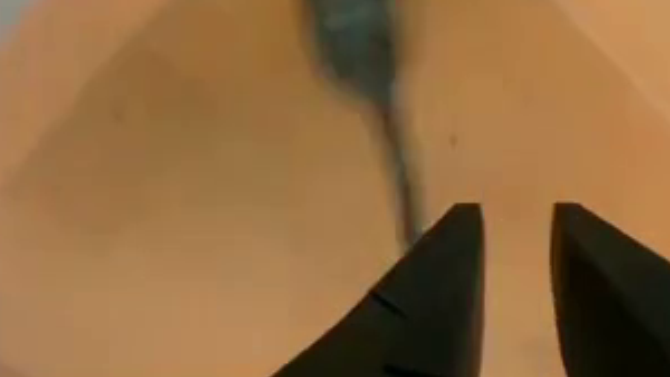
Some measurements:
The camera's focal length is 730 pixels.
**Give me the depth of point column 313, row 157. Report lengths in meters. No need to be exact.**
Point column 313, row 157 sits about 0.17 meters away.

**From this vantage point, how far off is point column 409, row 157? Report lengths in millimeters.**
178 millimeters or so.

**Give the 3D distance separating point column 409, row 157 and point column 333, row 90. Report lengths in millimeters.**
It's about 25 millimeters.

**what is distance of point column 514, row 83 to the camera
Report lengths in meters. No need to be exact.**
Its depth is about 0.18 meters.

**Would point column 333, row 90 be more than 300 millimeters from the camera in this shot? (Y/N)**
N

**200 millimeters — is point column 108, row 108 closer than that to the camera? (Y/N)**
Y

